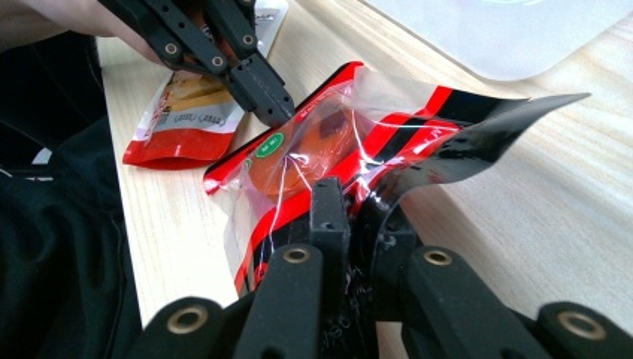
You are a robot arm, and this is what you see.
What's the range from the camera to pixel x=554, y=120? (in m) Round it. The depth is 0.14 m.
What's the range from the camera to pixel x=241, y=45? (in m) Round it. The depth is 0.17 m.
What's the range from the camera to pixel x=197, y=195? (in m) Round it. The depth is 0.20 m.
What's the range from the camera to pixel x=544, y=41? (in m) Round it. The depth is 0.16 m.
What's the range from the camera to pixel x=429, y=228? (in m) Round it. The depth is 0.14 m.
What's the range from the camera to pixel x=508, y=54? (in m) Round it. The depth is 0.16 m.
